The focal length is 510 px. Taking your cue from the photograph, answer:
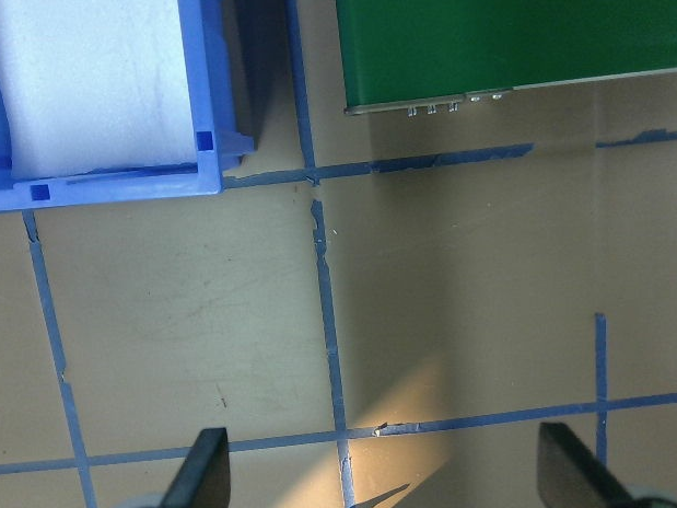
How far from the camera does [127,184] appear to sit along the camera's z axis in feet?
0.918

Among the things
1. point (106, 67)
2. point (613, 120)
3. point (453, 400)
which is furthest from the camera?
point (453, 400)

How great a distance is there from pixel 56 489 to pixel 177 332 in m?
0.198

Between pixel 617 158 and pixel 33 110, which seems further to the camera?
pixel 617 158

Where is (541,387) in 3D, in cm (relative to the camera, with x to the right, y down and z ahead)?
(18.6, 12.2, 46.3)

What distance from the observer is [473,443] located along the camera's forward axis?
1.550 ft

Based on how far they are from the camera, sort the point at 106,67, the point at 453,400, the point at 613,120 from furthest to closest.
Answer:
the point at 453,400 > the point at 613,120 > the point at 106,67

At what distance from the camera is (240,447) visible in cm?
47.0

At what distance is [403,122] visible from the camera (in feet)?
1.365

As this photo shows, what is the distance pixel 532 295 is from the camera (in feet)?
1.464

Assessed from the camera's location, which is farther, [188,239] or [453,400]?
[453,400]

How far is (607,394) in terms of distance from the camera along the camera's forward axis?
1.527 ft

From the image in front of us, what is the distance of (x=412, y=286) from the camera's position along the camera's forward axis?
0.443 m

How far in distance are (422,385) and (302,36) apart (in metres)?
0.316

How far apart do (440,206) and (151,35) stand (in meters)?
0.259

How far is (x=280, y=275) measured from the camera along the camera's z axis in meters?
0.439

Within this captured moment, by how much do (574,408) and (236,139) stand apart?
38.3 centimetres

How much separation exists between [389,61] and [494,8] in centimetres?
7.7

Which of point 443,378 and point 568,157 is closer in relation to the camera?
point 568,157

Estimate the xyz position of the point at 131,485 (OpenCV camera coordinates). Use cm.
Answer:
(-19.4, 21.7, 47.5)

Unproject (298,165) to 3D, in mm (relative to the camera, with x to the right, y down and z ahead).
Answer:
(-34, -73, 421)

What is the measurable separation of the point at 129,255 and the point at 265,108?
17.0 cm

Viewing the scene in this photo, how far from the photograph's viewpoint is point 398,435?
47.0 cm
